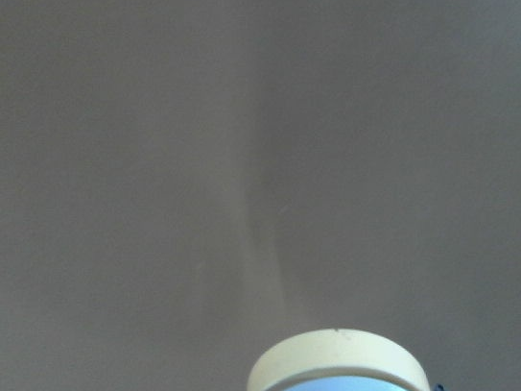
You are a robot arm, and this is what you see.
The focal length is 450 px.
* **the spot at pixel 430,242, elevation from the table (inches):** 0
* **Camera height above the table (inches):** 7
